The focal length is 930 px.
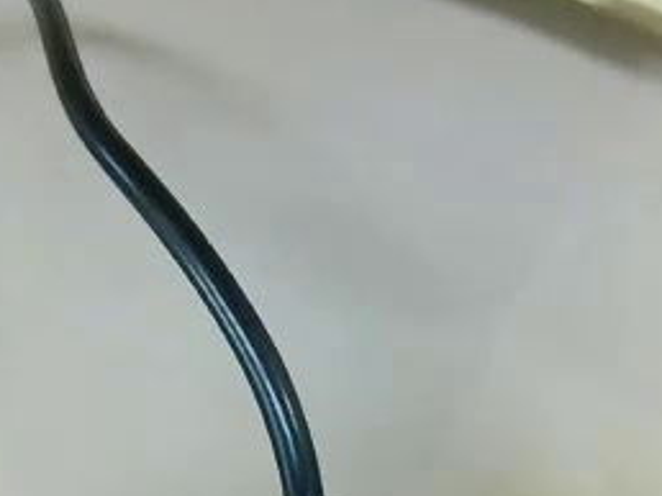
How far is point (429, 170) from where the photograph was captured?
298mm

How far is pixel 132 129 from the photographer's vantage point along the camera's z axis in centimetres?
31.0

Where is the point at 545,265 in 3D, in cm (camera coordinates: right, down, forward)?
(6.8, 0.5, 29.2)

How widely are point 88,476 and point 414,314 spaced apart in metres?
0.122

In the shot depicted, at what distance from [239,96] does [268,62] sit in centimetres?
1.5

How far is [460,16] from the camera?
302mm

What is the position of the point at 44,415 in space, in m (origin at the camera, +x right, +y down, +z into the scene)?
(-0.097, 0.056, 0.303)

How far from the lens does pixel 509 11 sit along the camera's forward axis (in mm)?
300

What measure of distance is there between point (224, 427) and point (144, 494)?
0.036m

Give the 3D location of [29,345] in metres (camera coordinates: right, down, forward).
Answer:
(-0.103, 0.032, 0.306)

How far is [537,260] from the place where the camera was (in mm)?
292

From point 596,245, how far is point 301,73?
0.111 meters

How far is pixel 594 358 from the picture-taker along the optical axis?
0.288 m

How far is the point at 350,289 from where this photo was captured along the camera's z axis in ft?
0.976

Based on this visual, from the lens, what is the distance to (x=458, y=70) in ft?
0.985

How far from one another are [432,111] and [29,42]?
0.470ft

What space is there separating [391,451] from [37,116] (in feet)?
0.545

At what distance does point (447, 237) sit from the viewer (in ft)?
0.970
